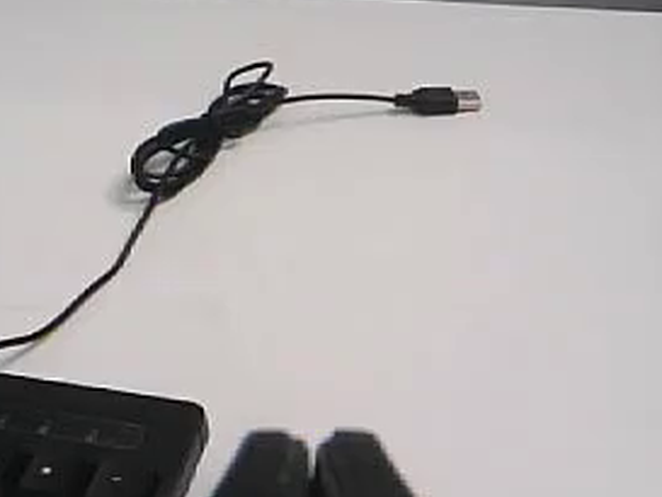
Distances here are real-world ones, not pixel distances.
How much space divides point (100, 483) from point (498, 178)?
0.248 m

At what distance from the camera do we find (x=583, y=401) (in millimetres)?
397

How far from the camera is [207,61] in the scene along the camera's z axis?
0.603 m

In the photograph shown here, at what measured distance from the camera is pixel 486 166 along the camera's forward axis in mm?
523

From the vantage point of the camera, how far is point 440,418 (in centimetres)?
38.9

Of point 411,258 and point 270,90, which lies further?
point 270,90

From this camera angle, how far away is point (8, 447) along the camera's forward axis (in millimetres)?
339

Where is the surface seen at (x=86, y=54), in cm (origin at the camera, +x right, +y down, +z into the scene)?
(-12.5, -9.9, 60.6)

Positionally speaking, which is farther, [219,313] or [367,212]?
[367,212]

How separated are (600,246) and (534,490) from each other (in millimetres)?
139

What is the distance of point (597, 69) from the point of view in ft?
1.979

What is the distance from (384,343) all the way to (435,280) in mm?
43

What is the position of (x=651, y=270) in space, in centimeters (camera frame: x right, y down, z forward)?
(12.2, 0.8, 46.0)

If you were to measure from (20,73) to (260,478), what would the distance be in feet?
1.694

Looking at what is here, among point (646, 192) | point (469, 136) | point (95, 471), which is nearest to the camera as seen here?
point (95, 471)

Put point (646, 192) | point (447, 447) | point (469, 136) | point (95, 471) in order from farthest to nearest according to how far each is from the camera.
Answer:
point (469, 136) → point (646, 192) → point (447, 447) → point (95, 471)

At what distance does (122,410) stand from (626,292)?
0.198 m

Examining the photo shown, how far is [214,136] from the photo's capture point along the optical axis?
52.9 cm

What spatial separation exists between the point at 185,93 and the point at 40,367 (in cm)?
20.5

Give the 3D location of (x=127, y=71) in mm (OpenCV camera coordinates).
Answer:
(-101, -88, 591)

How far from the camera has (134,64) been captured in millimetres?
599

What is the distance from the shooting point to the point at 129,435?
1.144 ft

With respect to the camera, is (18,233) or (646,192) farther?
(646,192)
